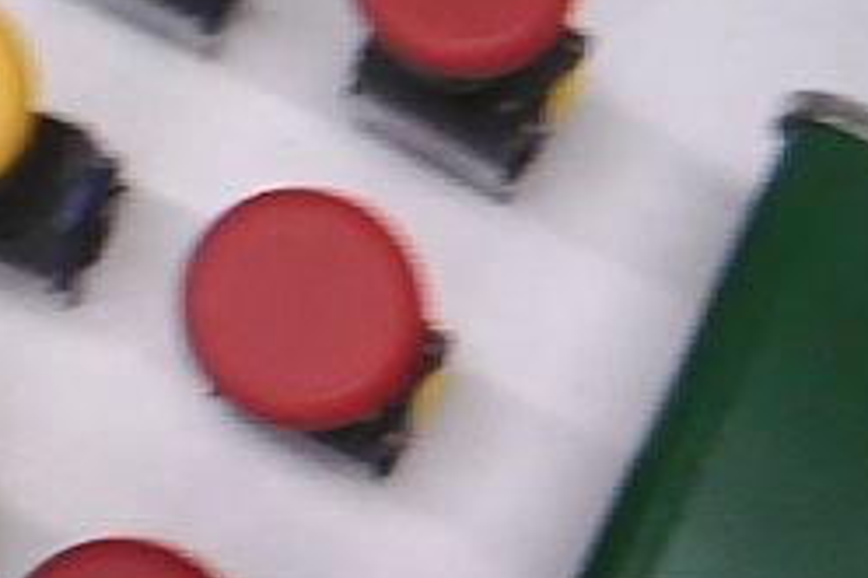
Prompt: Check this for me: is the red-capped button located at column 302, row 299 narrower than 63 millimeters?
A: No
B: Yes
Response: B

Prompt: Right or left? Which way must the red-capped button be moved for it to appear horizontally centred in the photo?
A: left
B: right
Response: B

